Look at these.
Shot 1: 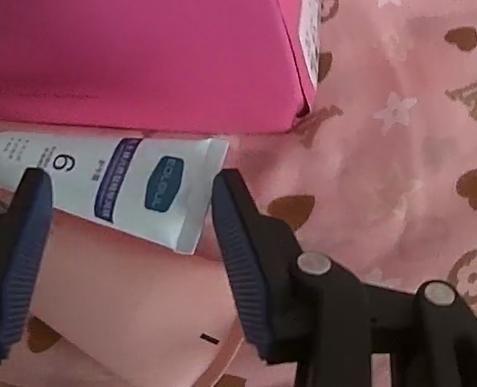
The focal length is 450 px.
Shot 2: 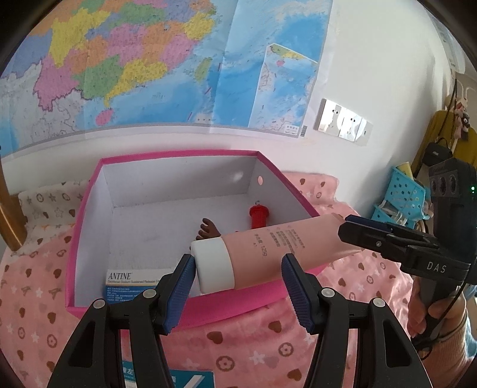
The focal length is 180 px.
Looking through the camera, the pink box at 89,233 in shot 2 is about 16 cm away.
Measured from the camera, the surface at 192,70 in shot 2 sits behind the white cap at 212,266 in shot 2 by 12 cm.
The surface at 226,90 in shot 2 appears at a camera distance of 28 cm.
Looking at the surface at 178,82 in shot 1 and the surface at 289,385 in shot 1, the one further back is the surface at 178,82 in shot 1.
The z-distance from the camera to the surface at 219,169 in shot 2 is 34 cm.
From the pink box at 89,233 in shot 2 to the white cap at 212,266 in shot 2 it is 17 cm.
